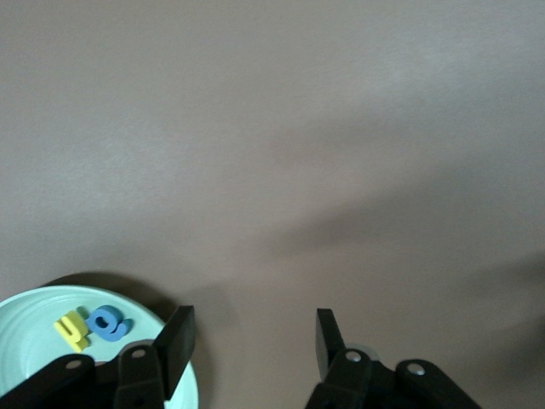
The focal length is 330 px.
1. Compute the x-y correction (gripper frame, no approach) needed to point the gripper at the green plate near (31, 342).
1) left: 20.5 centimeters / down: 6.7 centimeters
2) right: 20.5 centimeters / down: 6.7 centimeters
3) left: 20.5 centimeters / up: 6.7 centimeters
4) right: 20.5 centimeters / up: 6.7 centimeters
1)
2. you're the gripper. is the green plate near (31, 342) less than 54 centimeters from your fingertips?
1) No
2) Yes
2)
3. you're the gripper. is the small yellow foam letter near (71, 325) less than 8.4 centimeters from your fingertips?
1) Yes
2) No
2)
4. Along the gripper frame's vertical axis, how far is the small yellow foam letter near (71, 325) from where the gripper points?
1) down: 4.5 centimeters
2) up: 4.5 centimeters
1)
